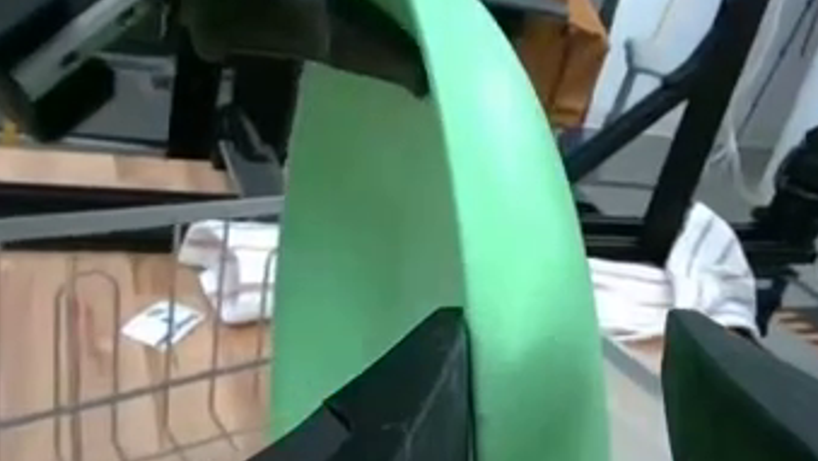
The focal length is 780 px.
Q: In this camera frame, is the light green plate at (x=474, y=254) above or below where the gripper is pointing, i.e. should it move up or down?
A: Up.
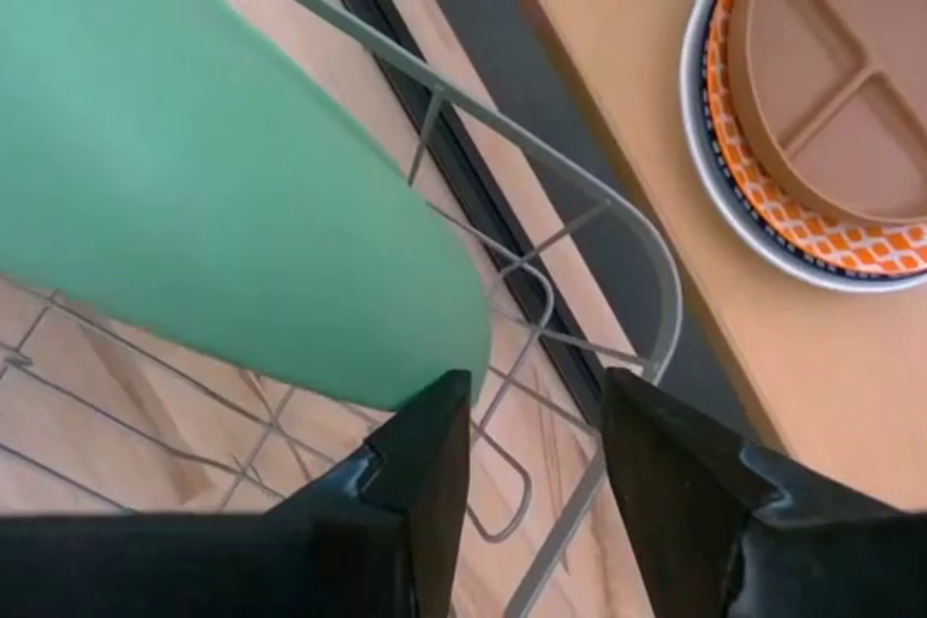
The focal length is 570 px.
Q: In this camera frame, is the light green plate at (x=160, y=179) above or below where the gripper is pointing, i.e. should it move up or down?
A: Up.
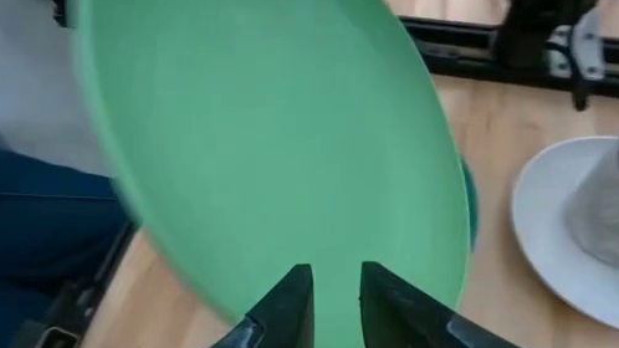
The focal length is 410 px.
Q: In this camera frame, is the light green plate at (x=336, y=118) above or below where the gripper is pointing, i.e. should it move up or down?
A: Up.
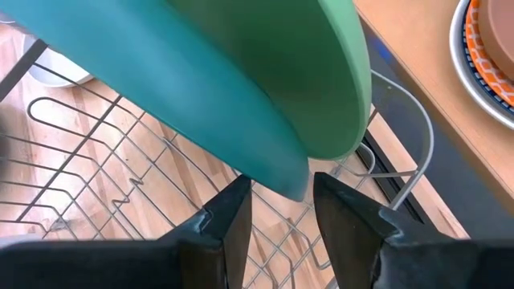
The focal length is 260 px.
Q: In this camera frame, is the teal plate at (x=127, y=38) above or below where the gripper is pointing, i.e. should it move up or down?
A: Up.
